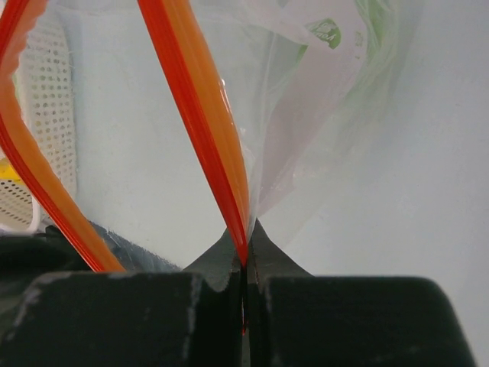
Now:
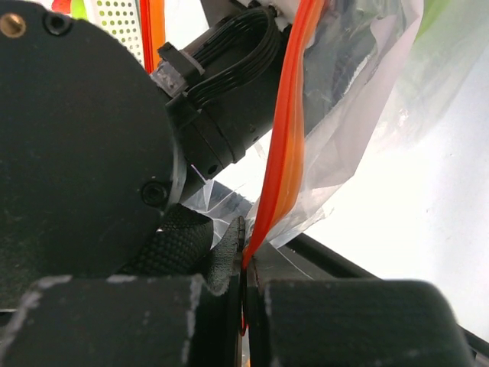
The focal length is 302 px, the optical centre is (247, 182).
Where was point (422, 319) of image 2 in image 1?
on the gripper
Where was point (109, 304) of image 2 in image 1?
on the gripper
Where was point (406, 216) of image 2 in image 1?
hidden
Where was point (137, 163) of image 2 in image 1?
moved
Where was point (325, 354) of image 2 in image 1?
on the gripper
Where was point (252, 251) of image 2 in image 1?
on the gripper
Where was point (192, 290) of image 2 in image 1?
on the gripper
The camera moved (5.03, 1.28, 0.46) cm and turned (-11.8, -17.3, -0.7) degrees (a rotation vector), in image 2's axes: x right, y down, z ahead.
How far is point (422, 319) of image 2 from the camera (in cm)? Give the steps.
Same point in image 1: it moves with the camera, so can't triangulate
Estimated depth ≈ 3.1 cm
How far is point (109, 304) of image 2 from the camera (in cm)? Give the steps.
Same point in image 1: it moves with the camera, so can't triangulate
Estimated depth ≈ 3.3 cm
